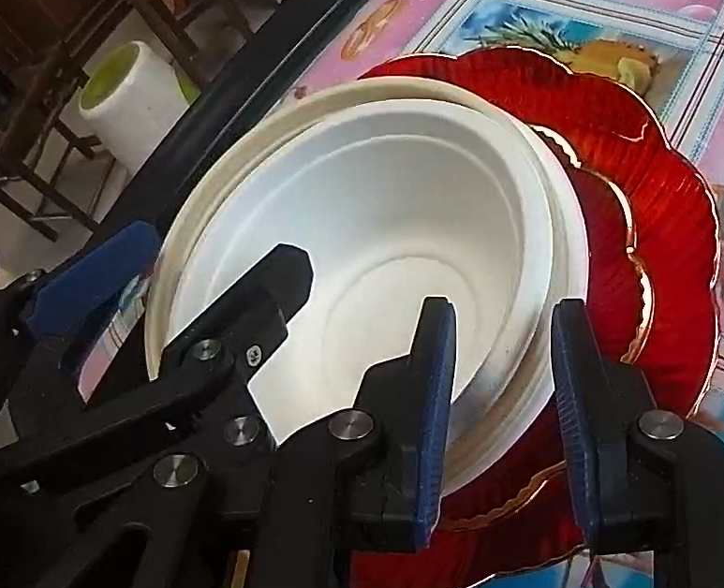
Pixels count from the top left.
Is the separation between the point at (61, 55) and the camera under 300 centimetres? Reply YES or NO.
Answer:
YES
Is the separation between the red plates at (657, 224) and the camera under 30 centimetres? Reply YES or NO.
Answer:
YES
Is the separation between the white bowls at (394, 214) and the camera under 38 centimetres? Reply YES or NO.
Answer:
YES
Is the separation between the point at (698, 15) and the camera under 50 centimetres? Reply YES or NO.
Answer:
YES
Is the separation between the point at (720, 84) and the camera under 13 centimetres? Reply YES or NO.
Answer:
NO
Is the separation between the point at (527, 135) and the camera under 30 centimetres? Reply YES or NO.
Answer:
YES
